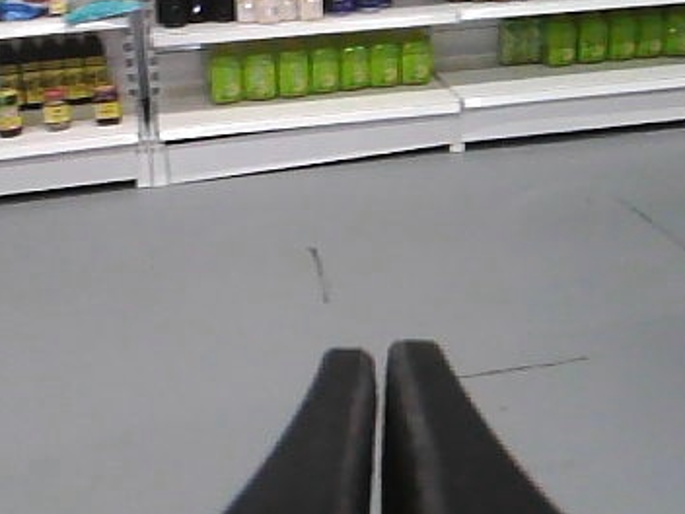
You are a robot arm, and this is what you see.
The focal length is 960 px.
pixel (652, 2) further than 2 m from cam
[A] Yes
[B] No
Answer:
A
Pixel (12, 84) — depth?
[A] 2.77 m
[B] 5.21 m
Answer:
A
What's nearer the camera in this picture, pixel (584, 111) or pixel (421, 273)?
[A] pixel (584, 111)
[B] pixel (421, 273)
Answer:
B
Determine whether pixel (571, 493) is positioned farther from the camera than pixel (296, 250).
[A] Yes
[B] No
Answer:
B
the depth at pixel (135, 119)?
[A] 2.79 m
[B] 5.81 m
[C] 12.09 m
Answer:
A
